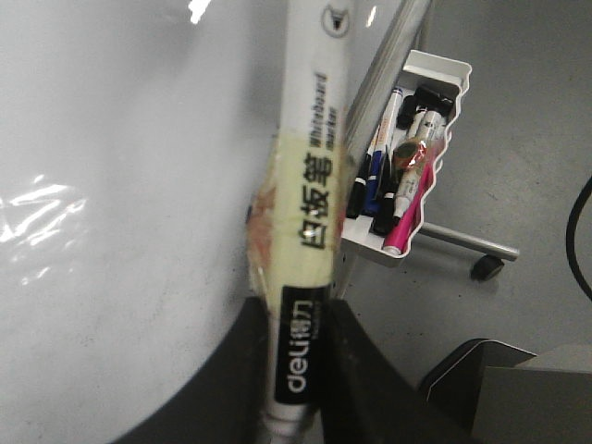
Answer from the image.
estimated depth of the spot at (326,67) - 10 centimetres
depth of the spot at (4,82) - 15 centimetres
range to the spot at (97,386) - 15 centimetres
